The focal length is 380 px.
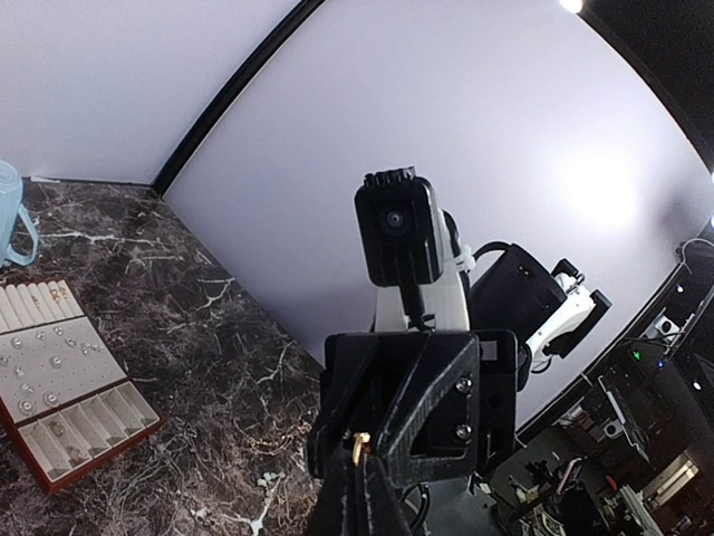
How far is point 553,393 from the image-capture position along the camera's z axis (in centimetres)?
70.5

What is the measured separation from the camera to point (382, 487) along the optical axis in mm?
73

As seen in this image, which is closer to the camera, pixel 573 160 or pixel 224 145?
pixel 573 160

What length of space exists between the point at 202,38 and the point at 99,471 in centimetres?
70.2

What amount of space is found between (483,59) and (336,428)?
0.79 m

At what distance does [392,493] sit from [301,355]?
67.0cm

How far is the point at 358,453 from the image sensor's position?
3.53 inches

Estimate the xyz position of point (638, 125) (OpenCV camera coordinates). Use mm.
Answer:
(615, -304, 607)

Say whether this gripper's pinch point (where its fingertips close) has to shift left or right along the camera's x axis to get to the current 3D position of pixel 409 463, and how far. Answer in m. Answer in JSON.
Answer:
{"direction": "right", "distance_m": 0.018}

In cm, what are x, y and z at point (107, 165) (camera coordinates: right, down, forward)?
(-48.2, -20.8, 64.7)

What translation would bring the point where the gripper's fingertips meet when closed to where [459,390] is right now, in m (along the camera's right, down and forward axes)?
(0.046, -0.002, 0.064)

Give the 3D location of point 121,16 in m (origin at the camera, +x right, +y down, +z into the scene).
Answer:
(-0.339, -0.378, 0.415)

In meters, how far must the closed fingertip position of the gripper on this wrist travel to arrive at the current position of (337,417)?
0.03

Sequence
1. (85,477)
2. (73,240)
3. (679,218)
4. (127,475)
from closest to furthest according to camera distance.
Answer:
(85,477) → (127,475) → (73,240) → (679,218)

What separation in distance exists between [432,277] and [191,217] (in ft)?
2.65

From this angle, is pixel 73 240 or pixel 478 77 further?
pixel 478 77

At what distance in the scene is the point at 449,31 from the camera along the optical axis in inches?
26.87

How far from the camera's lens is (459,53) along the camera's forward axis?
2.245ft

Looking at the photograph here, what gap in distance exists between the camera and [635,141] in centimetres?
61.4

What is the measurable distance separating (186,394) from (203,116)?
24.93 inches

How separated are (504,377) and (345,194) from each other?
642 mm

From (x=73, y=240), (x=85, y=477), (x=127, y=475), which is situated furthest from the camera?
(x=73, y=240)

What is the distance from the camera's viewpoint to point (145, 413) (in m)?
0.34

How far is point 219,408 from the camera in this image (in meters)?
0.46

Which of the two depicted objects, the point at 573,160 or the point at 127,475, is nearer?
the point at 127,475

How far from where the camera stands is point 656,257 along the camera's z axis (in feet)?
2.08

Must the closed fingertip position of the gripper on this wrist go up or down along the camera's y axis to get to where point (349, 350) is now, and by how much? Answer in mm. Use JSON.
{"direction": "up", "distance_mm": 19}
